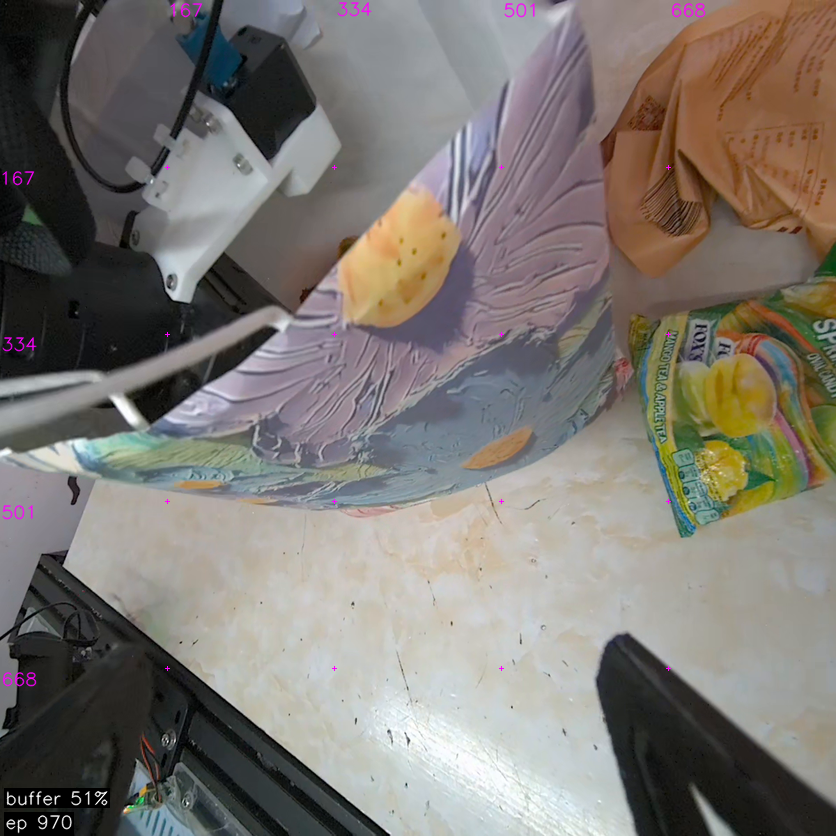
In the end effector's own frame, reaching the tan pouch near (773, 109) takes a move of 239 mm right, 105 mm up and 250 mm forward.
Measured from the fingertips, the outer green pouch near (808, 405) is 263 mm away.
